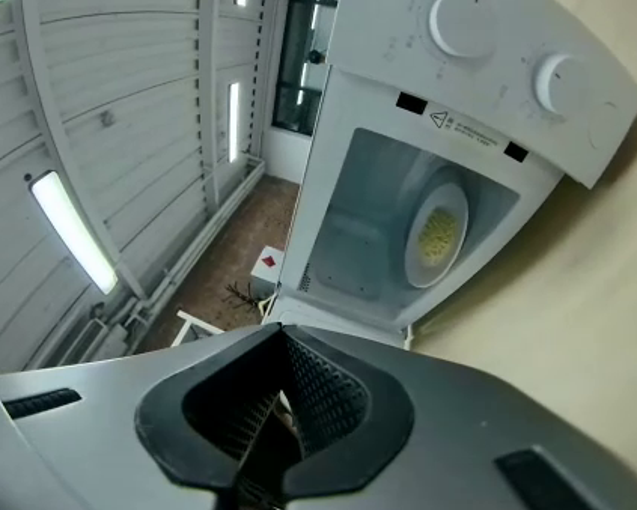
[INFO] point (341, 233) depth estimate (centimetres): 50.3
[INFO] camera range to point (404, 26) (centimetres): 8.3
[INFO] point (204, 18) camera range (centimetres): 153.5
